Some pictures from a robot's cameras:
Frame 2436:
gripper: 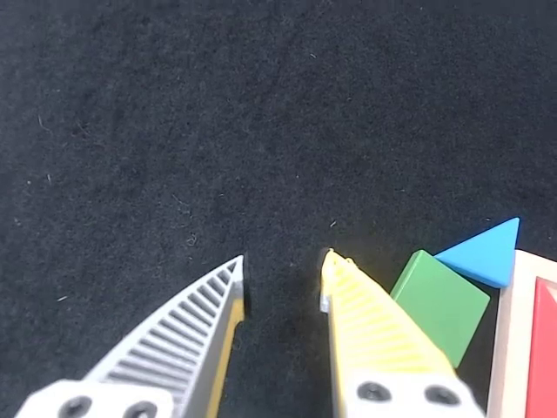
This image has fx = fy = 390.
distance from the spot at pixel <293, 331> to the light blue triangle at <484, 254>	3.6 inches
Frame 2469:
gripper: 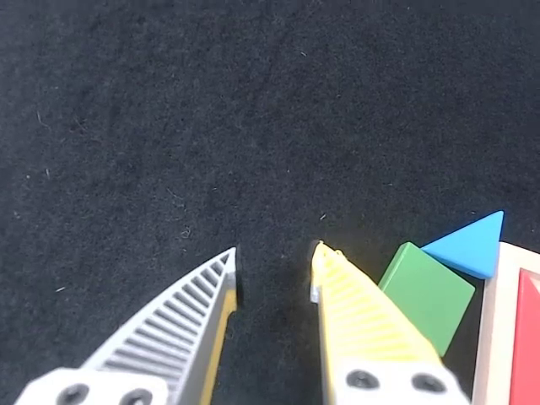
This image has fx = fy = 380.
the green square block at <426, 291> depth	6.4 inches
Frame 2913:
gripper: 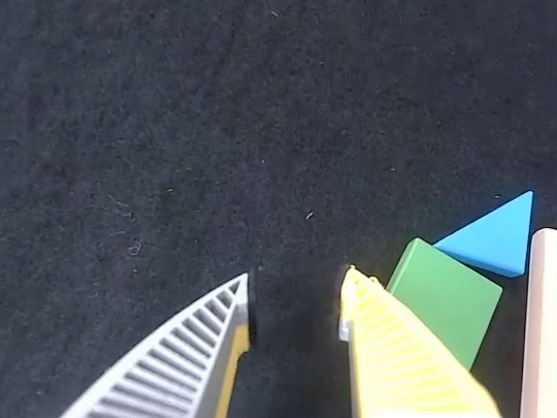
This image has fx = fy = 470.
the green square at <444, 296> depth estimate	6.2 inches
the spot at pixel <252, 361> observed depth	6.1 inches
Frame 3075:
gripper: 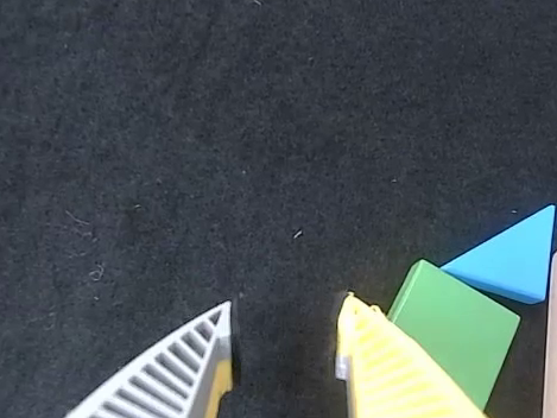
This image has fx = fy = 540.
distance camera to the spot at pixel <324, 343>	6.4 inches
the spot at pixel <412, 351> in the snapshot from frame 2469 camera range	3.4 inches
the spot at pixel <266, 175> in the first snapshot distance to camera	7.2 inches
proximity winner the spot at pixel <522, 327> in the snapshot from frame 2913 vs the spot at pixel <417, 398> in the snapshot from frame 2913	The spot at pixel <417, 398> in the snapshot from frame 2913
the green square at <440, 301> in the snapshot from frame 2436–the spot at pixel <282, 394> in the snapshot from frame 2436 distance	2.9 inches
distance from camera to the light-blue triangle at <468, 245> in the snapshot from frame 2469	6.9 inches
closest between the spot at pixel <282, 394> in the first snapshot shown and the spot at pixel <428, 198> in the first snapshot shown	The spot at pixel <282, 394> in the first snapshot shown
